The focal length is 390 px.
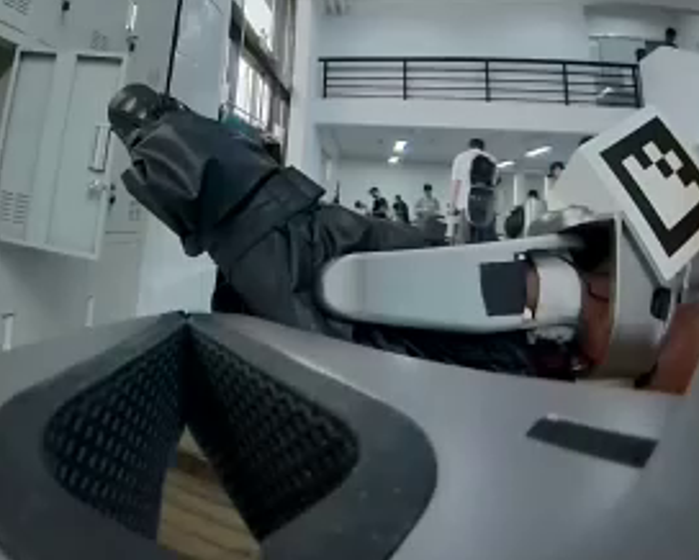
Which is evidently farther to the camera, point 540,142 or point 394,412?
point 540,142

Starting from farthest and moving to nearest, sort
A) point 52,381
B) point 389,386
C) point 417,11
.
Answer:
point 417,11, point 389,386, point 52,381

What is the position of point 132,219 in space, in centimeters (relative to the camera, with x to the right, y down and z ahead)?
(-65.3, -15.6, 107.2)

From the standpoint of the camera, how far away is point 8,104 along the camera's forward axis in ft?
1.66

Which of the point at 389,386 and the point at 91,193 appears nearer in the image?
the point at 389,386

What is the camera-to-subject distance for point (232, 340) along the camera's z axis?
0.334 ft

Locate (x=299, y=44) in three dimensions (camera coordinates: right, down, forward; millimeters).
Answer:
(-513, -3317, 4974)

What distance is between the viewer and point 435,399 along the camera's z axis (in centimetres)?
8.9

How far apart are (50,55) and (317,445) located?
84.0 centimetres

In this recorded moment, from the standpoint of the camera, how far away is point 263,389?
0.09 m

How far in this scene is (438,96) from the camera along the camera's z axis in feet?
19.47

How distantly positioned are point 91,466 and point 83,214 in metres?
0.71

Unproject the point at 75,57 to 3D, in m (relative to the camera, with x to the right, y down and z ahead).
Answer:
(-0.510, -0.413, 0.532)

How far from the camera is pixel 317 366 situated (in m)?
0.10

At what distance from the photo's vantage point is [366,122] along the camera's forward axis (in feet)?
19.32

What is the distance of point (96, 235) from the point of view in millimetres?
631

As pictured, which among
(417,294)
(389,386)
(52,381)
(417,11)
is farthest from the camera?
(417,11)

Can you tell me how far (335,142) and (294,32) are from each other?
1.95 m

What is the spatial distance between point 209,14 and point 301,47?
166.81 inches

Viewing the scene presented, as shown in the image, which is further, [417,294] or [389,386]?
[417,294]

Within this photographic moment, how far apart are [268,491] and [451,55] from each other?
22.311ft

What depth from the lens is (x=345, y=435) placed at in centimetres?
7.9

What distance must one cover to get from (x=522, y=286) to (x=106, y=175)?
69.7cm
